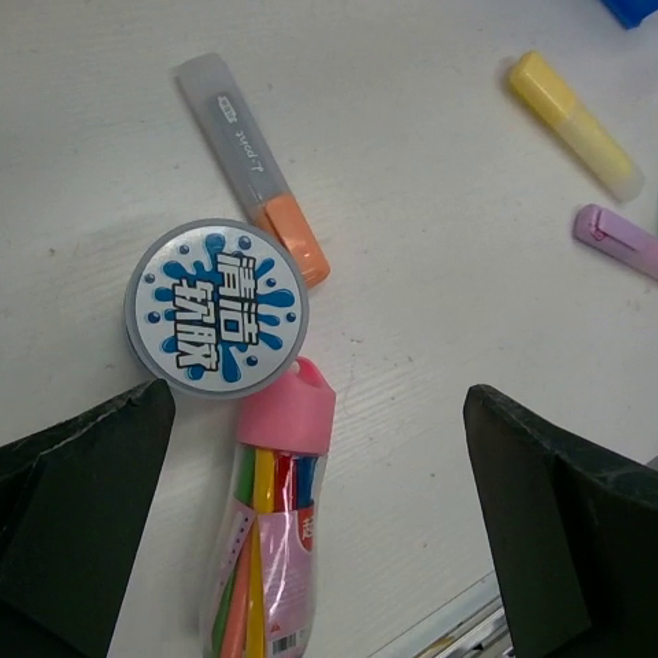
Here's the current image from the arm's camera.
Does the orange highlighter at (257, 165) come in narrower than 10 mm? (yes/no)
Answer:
No
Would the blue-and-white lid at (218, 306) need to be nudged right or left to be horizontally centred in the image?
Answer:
Right
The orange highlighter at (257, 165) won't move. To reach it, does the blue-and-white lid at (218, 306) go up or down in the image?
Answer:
Up
